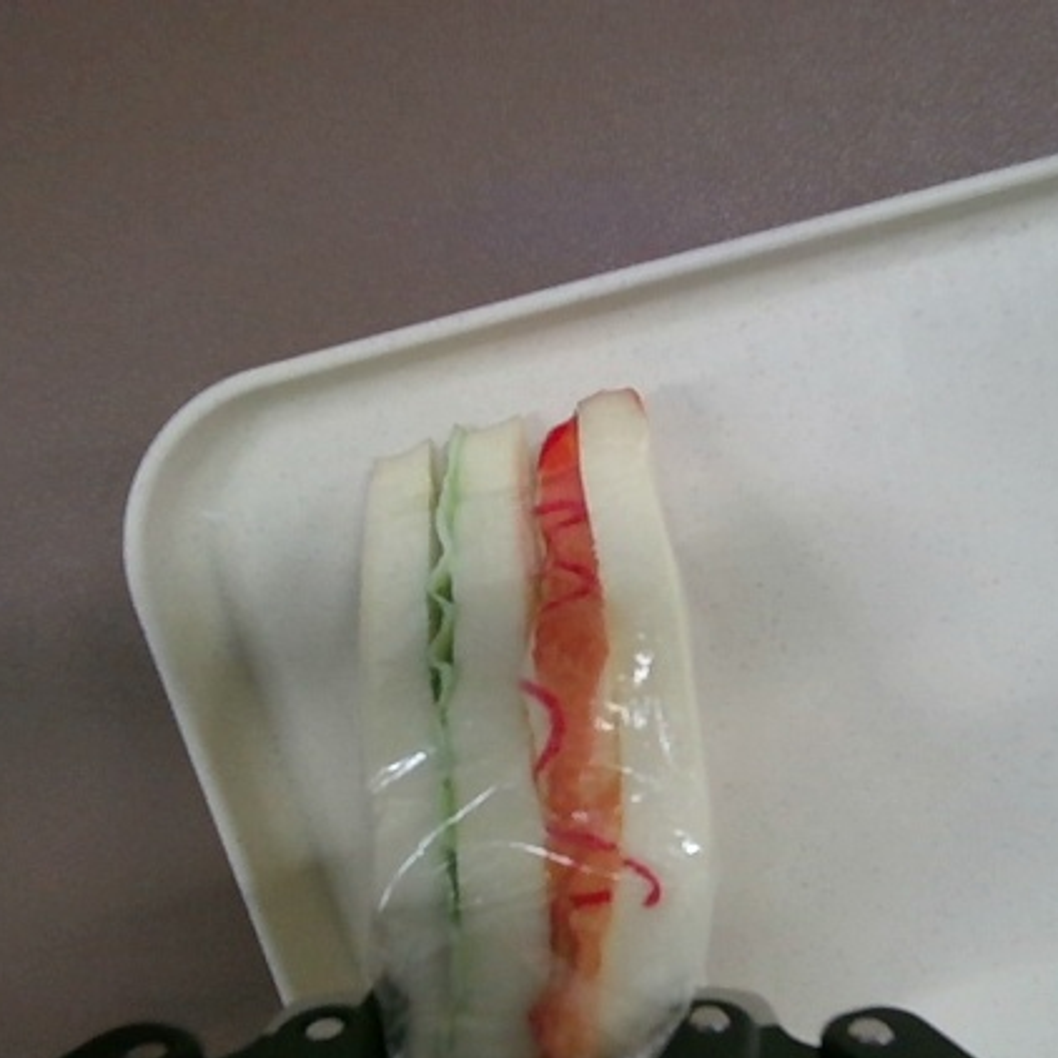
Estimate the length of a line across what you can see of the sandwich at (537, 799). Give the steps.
True span ~ 4.5 cm
Endpoints: (368, 808), (709, 791)
Span in pixels = sqrt((709 - 368)**2 + (808 - 791)**2) = 341 px
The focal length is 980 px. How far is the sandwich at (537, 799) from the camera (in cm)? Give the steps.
Depth = focal length * true span / span in pixels = 980 * 4.5 / 341 = 12.9 cm
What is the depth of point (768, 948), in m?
0.202
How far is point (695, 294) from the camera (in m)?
0.181
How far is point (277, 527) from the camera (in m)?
0.185
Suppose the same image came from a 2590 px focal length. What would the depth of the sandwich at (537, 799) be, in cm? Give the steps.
Depth = focal length * true span / span in pixels = 2590 * 4.5 / 341 = 34.2 cm
